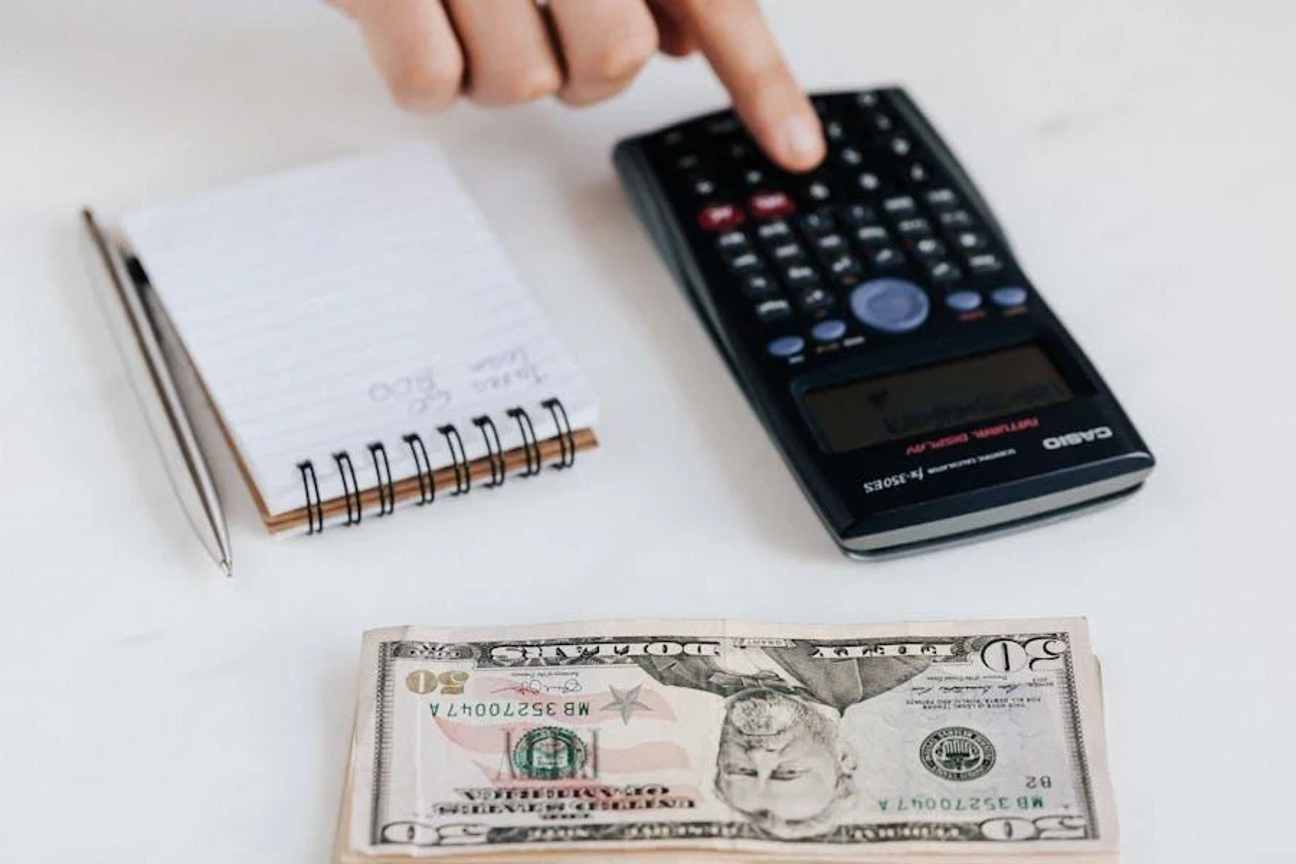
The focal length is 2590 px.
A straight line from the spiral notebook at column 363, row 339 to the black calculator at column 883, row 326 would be 13.3 cm long.
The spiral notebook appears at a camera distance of 66.0 cm.
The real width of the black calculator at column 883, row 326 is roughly 7.9 cm.
